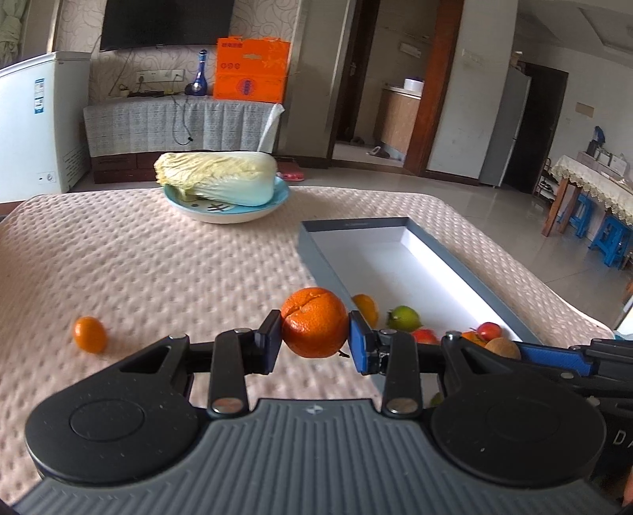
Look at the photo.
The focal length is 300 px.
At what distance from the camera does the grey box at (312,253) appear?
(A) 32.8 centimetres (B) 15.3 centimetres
A
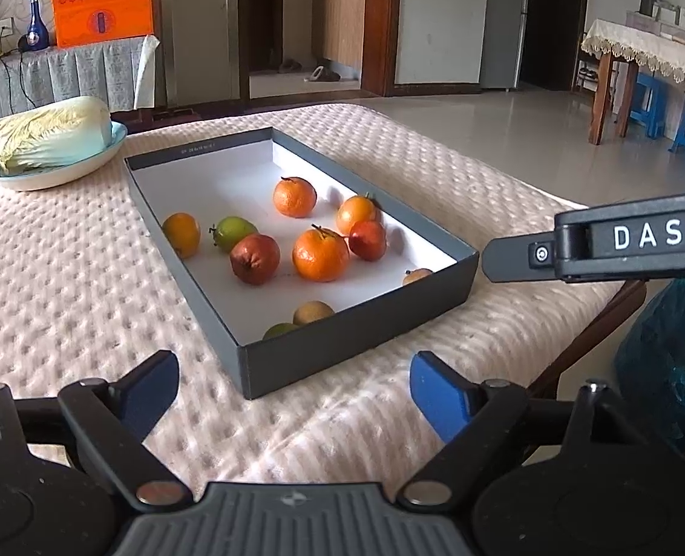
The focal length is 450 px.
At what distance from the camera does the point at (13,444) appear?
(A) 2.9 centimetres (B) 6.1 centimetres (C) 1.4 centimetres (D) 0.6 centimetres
B
